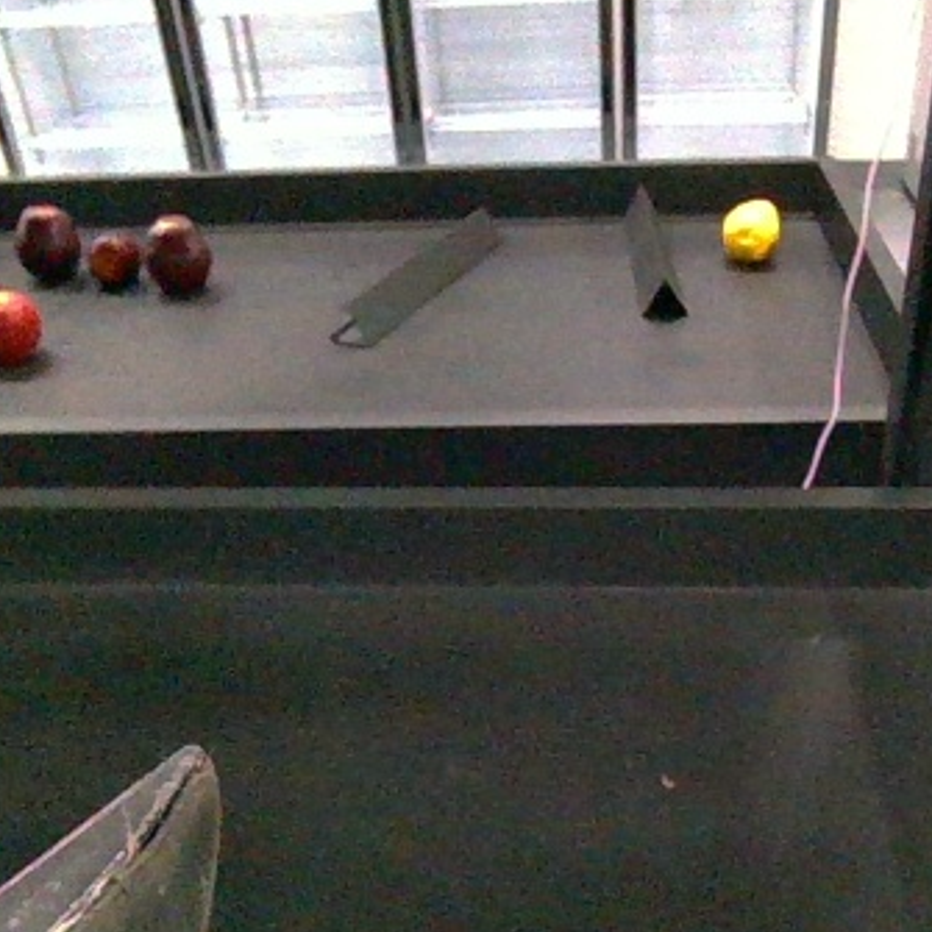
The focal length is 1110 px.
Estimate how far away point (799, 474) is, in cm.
88.9
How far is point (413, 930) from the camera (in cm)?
57.1
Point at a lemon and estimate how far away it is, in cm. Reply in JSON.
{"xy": [752, 226], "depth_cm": 133.0}
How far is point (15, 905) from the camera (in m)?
0.074
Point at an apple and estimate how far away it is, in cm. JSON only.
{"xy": [4, 324], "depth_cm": 114.5}
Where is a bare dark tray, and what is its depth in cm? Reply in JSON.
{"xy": [677, 861], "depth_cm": 60.6}
